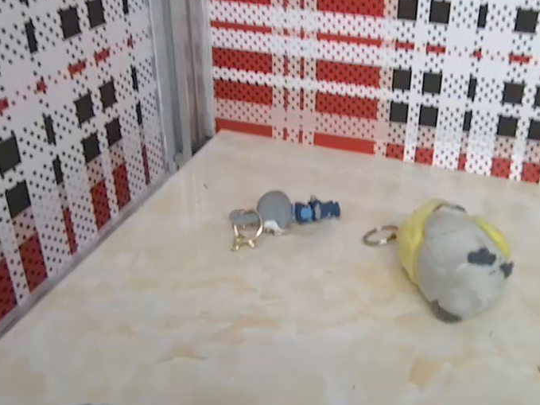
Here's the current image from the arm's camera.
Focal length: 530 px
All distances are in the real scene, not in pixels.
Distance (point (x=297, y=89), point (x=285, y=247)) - 21 centimetres.
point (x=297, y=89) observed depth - 56 centimetres.
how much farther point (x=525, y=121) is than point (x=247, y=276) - 11 centimetres.
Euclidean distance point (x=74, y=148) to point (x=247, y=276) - 18 centimetres.
